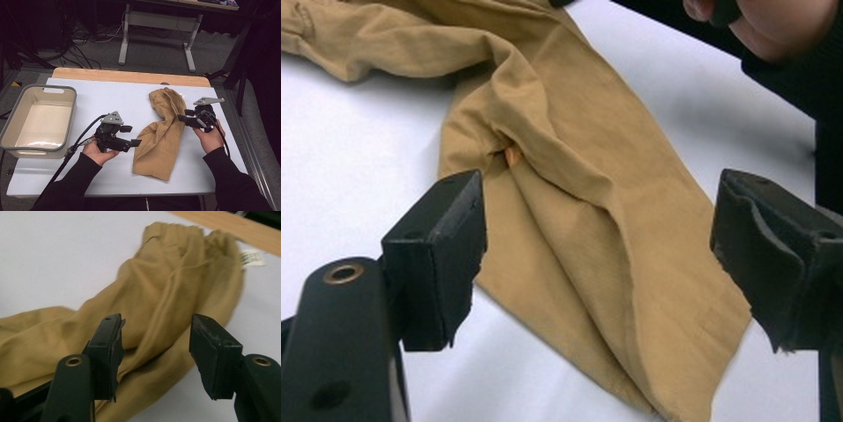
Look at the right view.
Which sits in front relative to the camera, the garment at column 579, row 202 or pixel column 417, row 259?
pixel column 417, row 259

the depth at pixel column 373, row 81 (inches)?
11.0 inches

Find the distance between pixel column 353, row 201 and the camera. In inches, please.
8.4 inches

